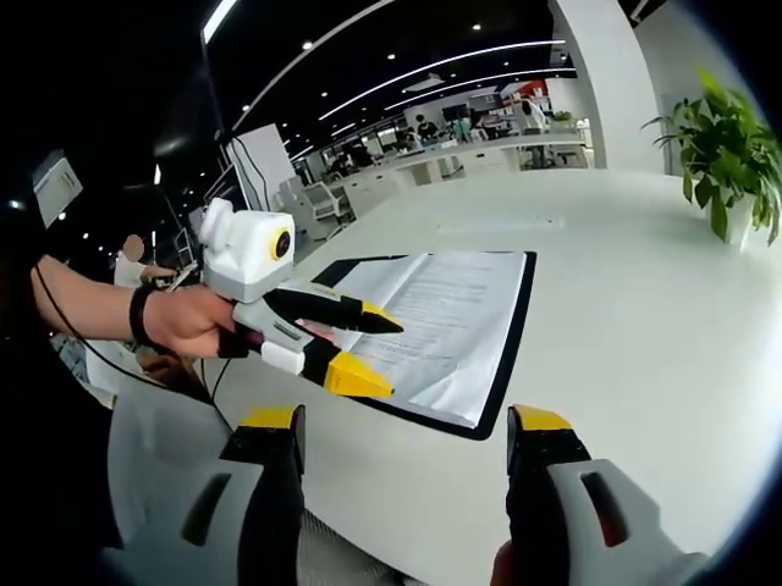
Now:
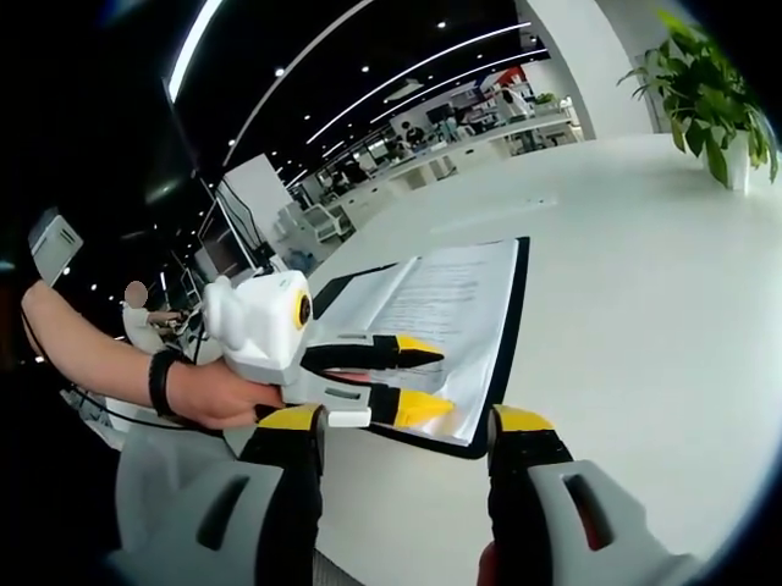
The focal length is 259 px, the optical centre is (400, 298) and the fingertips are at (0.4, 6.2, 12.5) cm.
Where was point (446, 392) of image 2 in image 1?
[454, 378]
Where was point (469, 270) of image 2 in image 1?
[478, 274]
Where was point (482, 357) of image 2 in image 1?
[488, 353]
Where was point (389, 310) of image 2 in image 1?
[401, 299]
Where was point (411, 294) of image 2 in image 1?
[422, 288]
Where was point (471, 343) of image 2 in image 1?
[478, 340]
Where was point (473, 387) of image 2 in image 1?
[479, 379]
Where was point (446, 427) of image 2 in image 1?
[452, 410]
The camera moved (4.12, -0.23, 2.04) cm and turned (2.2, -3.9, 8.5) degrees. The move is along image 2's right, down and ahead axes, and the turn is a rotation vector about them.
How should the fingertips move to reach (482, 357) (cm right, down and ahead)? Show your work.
Match in image 1: (488, 353)
Lens distortion: too large to triangulate
Estimated depth ~ 21.7 cm
Right of the camera ~ 7.2 cm
Down from the camera ~ 5.2 cm
From the fingertips = (right, down, depth) - fingertips = (7.2, 5.2, 21.7) - (0.4, 6.2, 12.5) = (6.8, -1.0, 9.2) cm
Between the fingers? no
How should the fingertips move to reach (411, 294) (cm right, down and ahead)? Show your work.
Match in image 1: (422, 288)
Lens distortion: small
Without the rotation = (422, 288) rotated by (-2.2, 3.9, -8.5) degrees = (439, 293)
Disparity in x = 439 - 411 = 28 px
Pixels from centre = 439 - 400 = 39 px
Depth = (focal length * move right - pixels from centre * move ahead) / disparity = (259 * 4.12 - 39 * 2.04) / 28 = (1067.08 - 79.56) / 28 = 987.52 / 28 = 35.3 cm
Right of the camera = (x - centre x) * depth / focal length = (411 - 400) * 35.3 / 259 = 1.5 cm
Down from the camera = (y - centre y) * depth / focal length = (294 - 298) * 35.3 / 259 = -0.5 cm
From the fingertips = (right, down, depth) - fingertips = (1.5, -0.5, 35.3) - (0.4, 6.2, 12.5) = (1.1, -6.7, 22.8) cm
Between the fingers? no
